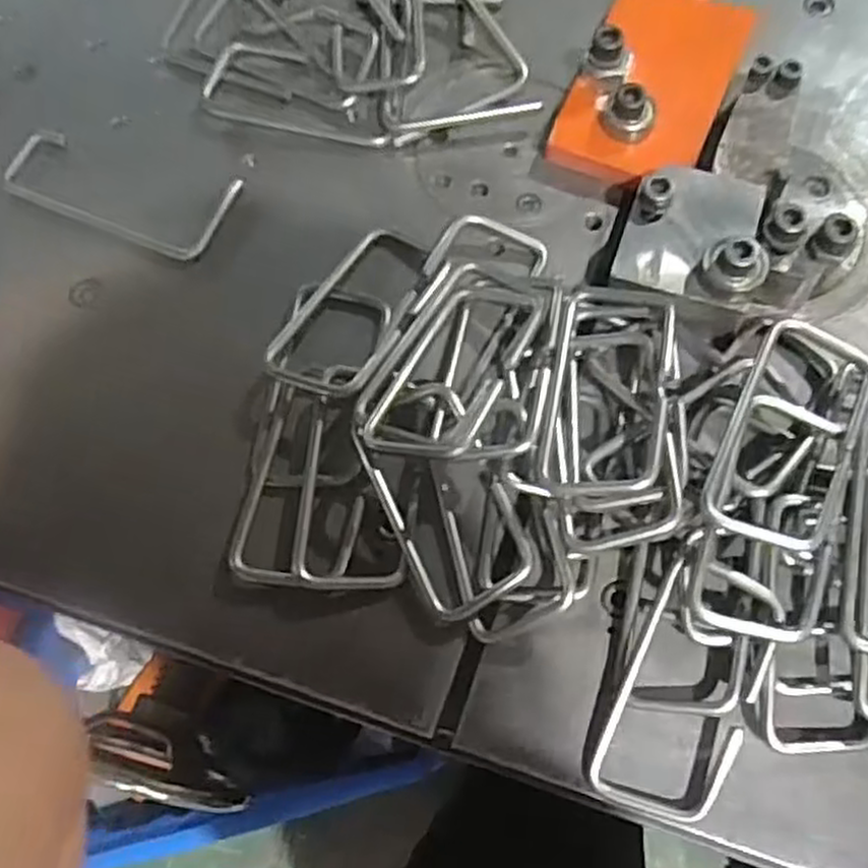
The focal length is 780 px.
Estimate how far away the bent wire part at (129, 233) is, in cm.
40.3
